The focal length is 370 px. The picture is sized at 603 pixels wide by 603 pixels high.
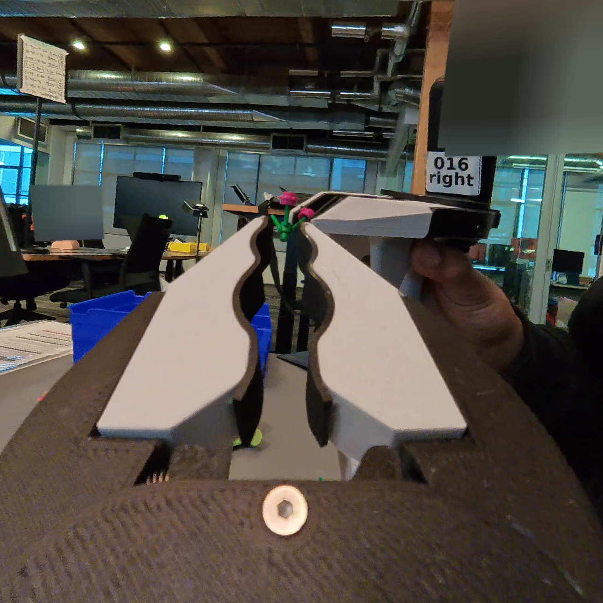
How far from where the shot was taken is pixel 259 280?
10.3 centimetres

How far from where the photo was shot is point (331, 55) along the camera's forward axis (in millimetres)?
4119

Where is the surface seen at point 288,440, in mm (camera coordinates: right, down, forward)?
(-17, 155, 450)

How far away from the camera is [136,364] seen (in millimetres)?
76

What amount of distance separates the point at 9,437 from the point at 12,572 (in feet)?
1.44

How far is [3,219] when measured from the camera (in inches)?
20.35

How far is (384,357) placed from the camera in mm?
80

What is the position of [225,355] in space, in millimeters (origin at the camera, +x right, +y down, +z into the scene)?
(-16, 10, 79)

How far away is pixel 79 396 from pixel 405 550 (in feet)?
0.19

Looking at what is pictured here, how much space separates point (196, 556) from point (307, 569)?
0.54 inches

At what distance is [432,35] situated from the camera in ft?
8.68

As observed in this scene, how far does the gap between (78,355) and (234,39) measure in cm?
485.3

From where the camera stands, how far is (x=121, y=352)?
7.9 centimetres

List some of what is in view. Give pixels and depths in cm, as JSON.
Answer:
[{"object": "small green flower stem", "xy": [283, 231], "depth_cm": 14.4}, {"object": "blue bin", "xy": [98, 318], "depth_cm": 53.9}]

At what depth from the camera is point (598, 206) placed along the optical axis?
4726 mm
